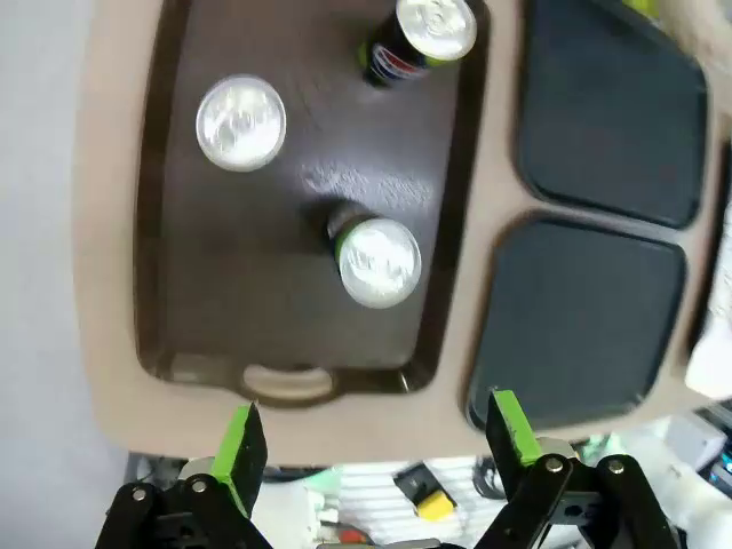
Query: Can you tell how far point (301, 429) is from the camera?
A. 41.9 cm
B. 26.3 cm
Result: A
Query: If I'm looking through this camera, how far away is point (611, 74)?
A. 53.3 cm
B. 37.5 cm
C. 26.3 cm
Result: B
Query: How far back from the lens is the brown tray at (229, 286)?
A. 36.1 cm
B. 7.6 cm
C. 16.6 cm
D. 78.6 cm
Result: A
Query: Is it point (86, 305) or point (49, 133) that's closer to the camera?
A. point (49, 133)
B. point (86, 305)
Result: A
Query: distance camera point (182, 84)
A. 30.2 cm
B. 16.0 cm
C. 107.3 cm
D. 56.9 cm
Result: A
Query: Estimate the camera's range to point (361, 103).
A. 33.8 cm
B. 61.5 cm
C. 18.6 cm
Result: A
